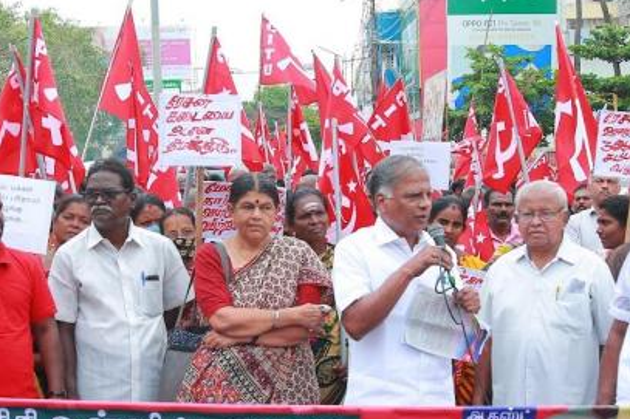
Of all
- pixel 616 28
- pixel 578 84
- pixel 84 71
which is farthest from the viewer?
pixel 84 71

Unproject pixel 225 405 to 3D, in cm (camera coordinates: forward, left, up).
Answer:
(335, 30, -65)

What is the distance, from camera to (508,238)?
8.58 meters

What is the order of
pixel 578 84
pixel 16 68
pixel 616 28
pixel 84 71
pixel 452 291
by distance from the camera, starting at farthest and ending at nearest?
1. pixel 84 71
2. pixel 616 28
3. pixel 578 84
4. pixel 16 68
5. pixel 452 291

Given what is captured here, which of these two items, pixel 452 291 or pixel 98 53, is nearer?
pixel 452 291

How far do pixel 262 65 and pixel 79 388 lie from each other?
891cm

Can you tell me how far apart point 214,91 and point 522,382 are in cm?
702

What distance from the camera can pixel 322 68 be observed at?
944 cm

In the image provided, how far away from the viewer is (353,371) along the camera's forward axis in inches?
159

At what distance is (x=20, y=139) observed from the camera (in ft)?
24.3

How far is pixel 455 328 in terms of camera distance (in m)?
4.01

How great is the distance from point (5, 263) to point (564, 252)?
237cm

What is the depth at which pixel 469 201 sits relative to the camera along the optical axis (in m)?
10.00

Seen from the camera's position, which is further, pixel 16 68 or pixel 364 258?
pixel 16 68

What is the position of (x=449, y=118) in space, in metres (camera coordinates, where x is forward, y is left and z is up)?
(32.71, -4.19, 2.84)

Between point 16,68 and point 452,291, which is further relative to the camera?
point 16,68

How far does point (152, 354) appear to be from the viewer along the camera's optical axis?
4575 millimetres

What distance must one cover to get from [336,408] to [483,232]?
18.1 feet

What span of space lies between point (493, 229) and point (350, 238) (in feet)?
15.0

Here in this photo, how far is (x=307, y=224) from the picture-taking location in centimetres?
538

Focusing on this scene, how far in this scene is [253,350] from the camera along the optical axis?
13.3 ft

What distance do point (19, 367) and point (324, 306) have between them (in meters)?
1.29

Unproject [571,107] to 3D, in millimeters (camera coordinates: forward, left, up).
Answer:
(9086, -2204, 871)
